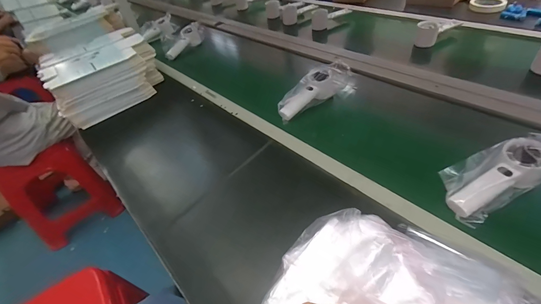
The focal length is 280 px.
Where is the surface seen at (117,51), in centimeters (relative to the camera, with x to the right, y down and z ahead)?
(-41.5, -27.3, 75.5)

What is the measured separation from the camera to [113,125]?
751 mm

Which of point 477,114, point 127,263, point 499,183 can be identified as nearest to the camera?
point 499,183

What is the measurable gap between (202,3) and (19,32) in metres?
0.963

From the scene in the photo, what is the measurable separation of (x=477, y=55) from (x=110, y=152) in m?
1.458

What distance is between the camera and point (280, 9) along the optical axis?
3.441 feet

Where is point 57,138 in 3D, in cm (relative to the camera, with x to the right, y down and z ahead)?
(-84.3, -5.4, 110.2)

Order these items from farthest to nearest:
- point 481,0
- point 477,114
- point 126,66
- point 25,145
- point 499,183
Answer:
point 25,145
point 481,0
point 126,66
point 477,114
point 499,183

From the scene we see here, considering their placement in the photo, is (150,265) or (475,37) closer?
(475,37)

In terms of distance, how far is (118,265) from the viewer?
1300 mm

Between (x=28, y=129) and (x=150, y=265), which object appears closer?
(x=28, y=129)

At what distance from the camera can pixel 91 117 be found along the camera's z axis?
72.7cm

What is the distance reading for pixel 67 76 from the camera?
0.683 m

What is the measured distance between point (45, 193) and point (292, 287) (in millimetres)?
1336

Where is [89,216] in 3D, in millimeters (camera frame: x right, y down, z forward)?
(-840, 297, 1289)

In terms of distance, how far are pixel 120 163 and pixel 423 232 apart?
2.101 ft

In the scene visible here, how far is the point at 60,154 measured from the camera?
3.710ft

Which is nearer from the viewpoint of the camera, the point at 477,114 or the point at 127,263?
the point at 477,114

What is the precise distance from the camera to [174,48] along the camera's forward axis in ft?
3.148

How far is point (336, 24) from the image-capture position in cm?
106.2

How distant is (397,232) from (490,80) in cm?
123.1

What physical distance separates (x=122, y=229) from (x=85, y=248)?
16.9 centimetres

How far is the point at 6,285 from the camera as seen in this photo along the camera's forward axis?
128.1 cm
